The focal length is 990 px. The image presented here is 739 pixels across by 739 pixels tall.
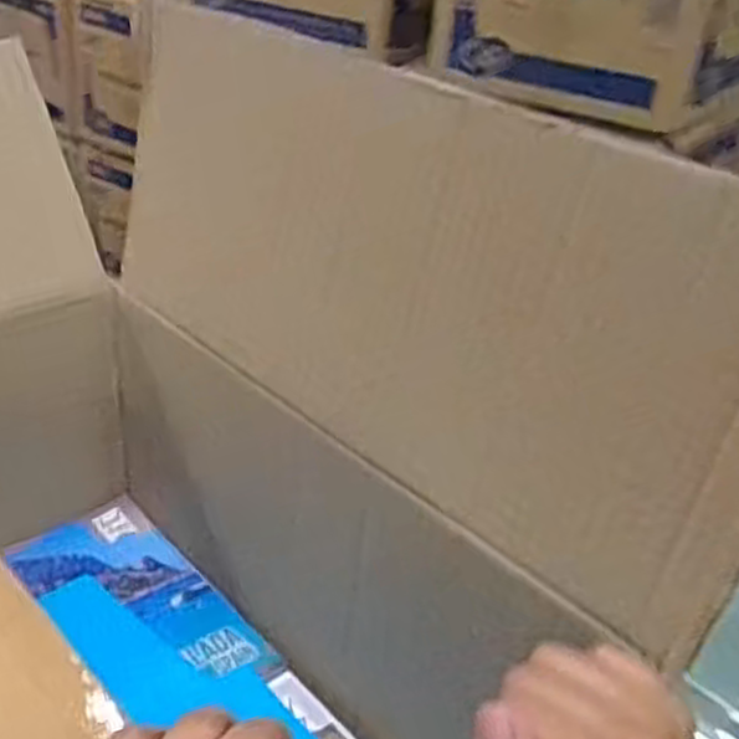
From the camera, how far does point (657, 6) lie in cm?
124.1

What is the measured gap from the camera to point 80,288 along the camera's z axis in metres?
0.622

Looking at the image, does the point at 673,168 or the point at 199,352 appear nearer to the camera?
the point at 673,168

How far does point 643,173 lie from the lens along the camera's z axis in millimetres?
363

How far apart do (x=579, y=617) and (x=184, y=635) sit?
278 millimetres

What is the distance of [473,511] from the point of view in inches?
17.21

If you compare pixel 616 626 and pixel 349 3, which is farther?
pixel 349 3

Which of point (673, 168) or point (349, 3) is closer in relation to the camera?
point (673, 168)

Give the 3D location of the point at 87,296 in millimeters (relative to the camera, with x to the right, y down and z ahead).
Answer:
(-183, -47, 625)

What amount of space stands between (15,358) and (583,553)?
399 mm

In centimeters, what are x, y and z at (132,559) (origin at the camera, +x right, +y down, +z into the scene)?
(-16.1, 13.0, 64.9)

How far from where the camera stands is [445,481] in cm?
44.8

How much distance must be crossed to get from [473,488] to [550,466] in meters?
0.040

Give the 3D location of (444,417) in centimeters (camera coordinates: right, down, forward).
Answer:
(3.1, 2.3, 44.9)

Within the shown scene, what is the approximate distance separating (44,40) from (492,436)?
6.501 feet

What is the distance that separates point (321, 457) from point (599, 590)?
0.160m

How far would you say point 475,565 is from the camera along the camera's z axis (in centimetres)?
43.8

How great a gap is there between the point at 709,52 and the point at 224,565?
3.154 feet

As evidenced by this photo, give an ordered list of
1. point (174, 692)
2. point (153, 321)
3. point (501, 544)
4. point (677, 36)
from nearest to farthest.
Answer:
point (501, 544) < point (174, 692) < point (153, 321) < point (677, 36)

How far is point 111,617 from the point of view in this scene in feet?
1.939

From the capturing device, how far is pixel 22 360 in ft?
2.075

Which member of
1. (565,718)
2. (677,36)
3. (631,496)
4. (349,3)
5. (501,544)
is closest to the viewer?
(565,718)

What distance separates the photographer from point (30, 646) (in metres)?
0.372
